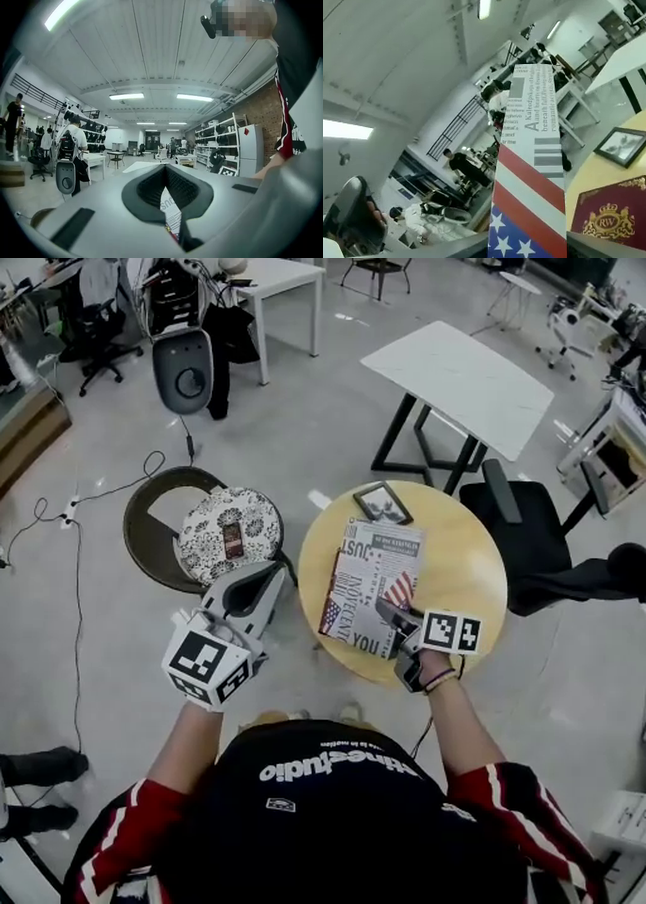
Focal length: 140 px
Q: Depth estimate for the spot at (449, 63), please.
A. 2.0 m
B. 3.0 m
A: B.
Q: what depth is the spot at (433, 90) at
A. 5.9 m
B. 3.3 m
C. 1.8 m
D. 1.0 m
A: B.
Q: Depth reading at the spot at (608, 187)?
A. 0.2 m
B. 0.4 m
A: A.
Q: Depth estimate for the spot at (445, 48), please.
A. 2.6 m
B. 5.3 m
A: A.
Q: How far is the spot at (449, 63) away from the gold crest at (617, 214)?
A. 4.8 m
B. 6.8 m
C. 3.4 m
A: C.
Q: whats closer to the camera the spot at (634, 147) or the gold crest at (617, 214)
A. the spot at (634, 147)
B. the gold crest at (617, 214)
A: B.
Q: From the camera's viewpoint, is the spot at (505, 33) closer in than the spot at (645, 60)?
A. No
B. Yes
A: A.
